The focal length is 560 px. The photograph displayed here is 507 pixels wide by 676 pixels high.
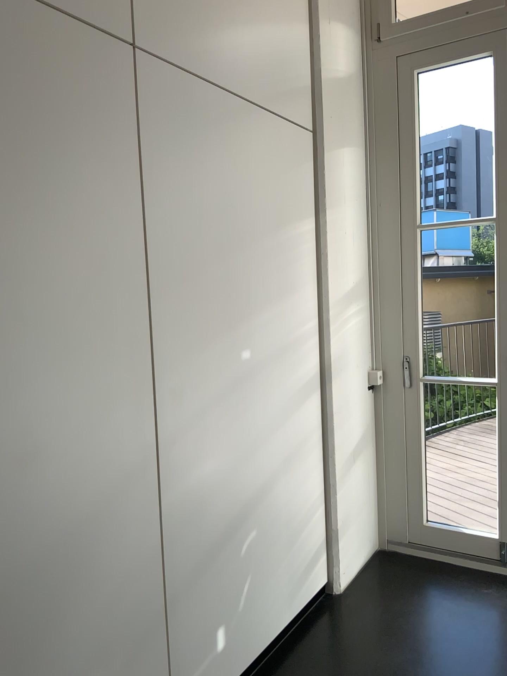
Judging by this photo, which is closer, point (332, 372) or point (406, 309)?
point (332, 372)

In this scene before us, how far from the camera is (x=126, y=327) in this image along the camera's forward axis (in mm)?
1561

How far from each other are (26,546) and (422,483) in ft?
7.31

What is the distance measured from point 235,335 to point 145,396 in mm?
503

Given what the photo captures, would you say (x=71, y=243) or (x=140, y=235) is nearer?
(x=71, y=243)

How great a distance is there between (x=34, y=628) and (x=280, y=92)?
2.03 metres

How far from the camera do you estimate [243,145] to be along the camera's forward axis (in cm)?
206

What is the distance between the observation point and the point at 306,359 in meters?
2.52

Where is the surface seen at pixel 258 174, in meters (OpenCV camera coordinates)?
(0.02, -0.62, 2.15)

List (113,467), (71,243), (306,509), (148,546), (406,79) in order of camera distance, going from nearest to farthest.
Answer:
1. (71,243)
2. (113,467)
3. (148,546)
4. (306,509)
5. (406,79)

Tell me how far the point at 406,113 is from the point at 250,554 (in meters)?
2.24

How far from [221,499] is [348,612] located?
100 centimetres

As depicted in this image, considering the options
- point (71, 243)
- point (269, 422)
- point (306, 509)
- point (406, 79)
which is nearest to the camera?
point (71, 243)

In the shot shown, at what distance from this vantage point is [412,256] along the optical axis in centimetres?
288

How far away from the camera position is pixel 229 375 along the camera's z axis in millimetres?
1999

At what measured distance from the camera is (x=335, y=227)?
268cm

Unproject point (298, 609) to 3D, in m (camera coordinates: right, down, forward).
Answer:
(0.19, 1.18, 2.43)

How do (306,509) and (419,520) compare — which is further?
(419,520)

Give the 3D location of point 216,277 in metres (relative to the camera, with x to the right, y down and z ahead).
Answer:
(-0.13, -0.20, 1.92)

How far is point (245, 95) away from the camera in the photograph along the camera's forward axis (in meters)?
2.07

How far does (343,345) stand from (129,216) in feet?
4.82

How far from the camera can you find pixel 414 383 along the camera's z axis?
293 cm

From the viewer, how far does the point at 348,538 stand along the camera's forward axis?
279cm
